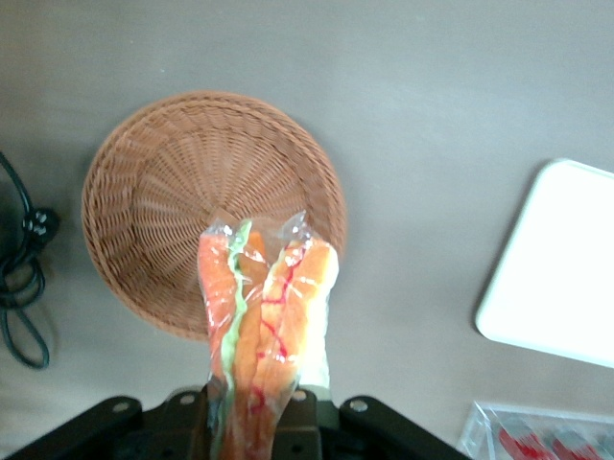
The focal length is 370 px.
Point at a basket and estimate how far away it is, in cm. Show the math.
Location: (199, 157)
Opposite edges: (99, 271), (310, 137)
Apparent size = √((310 − 99)² + (271 − 137)²) = 250 px
Physical size ≈ 28.2 cm
Distance from the camera = focal length × physical size / apparent size = 370 × 28.2 / 250 = 41.7 cm
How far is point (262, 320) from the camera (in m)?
0.135
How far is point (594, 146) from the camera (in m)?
0.471
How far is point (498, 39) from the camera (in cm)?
42.7
